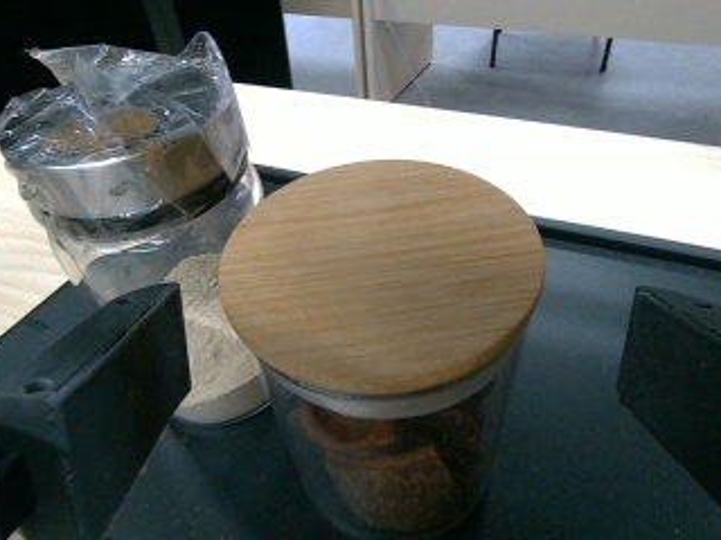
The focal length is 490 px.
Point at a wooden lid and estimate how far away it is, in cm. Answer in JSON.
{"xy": [384, 262], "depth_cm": 10.0}
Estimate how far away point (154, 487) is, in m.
0.159
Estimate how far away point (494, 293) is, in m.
0.092
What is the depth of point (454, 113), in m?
0.361
